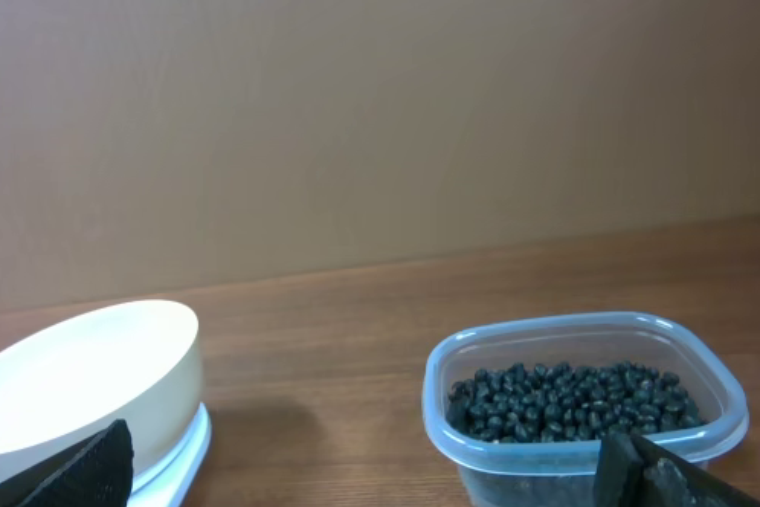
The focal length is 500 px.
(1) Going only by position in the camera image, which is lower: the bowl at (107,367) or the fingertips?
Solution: The fingertips
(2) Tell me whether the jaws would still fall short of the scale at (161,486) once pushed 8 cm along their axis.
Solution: Yes
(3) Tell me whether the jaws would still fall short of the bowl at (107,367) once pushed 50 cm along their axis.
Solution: No
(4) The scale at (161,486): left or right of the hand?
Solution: Left
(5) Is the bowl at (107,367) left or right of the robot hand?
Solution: Left
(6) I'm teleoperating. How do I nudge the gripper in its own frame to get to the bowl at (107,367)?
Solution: Left: 22.0 cm, down: 16.8 cm, forward: 26.4 cm
